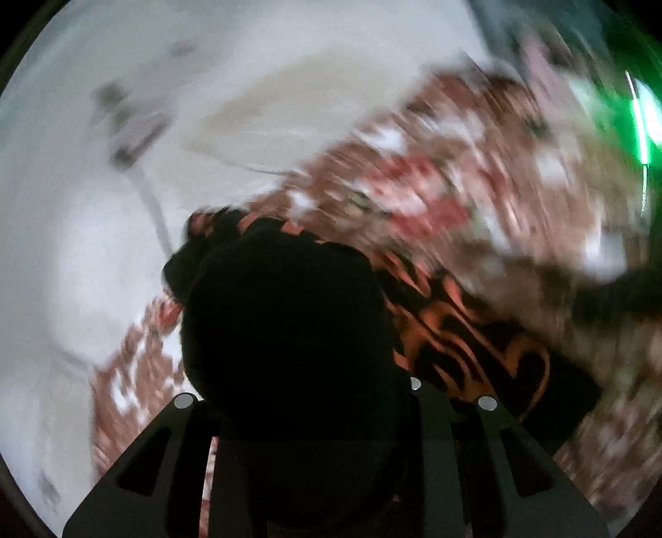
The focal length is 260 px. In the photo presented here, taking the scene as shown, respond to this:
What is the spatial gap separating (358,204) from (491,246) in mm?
278

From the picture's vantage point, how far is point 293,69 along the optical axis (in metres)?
0.489

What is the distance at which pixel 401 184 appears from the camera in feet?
1.587

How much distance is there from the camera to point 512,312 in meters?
0.241

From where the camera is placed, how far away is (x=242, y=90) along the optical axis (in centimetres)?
47.7

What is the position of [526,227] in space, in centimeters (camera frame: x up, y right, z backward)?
(6.9, 28.7, -29.7)

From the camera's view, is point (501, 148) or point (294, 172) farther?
point (294, 172)

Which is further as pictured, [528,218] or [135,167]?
[135,167]

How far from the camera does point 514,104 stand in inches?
18.65

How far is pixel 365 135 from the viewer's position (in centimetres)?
57.3

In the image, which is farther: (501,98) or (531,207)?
(501,98)

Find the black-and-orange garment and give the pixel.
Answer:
(476, 342)

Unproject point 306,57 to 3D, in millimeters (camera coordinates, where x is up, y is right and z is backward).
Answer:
(560, -74, -479)

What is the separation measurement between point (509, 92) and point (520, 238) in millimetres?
599

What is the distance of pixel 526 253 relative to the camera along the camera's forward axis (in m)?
0.274

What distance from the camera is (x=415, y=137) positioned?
549mm

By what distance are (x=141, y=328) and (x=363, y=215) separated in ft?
2.363

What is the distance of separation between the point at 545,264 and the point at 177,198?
2.544ft
